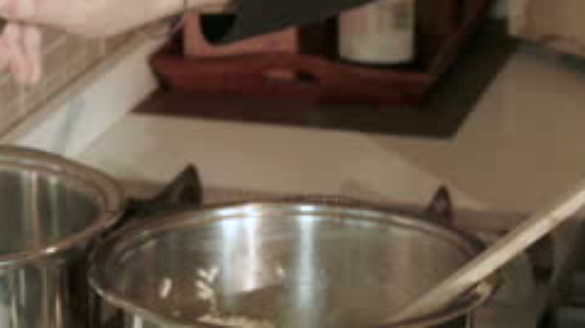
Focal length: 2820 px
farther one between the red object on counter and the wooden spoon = the red object on counter
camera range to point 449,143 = 2.3m
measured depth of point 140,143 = 2.3m
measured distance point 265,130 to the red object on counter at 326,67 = 0.1m
